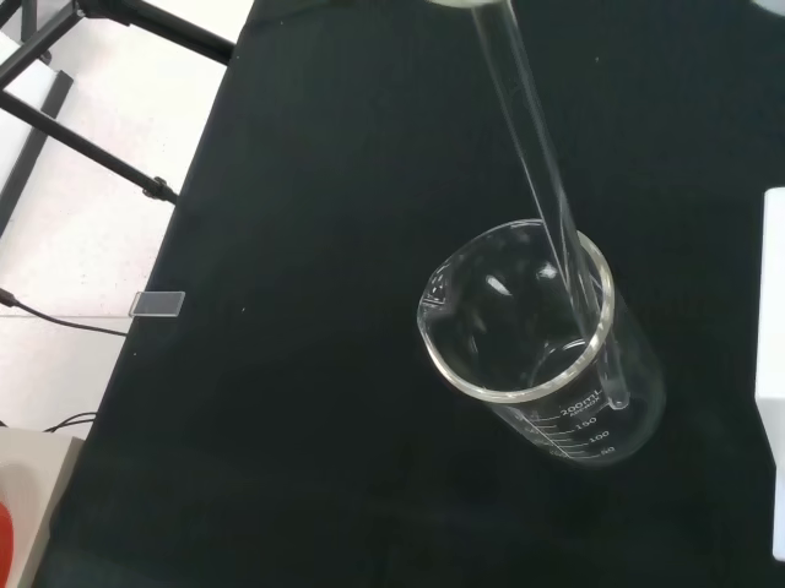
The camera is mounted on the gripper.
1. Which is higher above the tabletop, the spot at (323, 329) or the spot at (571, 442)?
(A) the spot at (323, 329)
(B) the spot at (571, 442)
(B)
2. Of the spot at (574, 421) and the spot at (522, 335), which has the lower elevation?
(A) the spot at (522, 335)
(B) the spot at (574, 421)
(A)
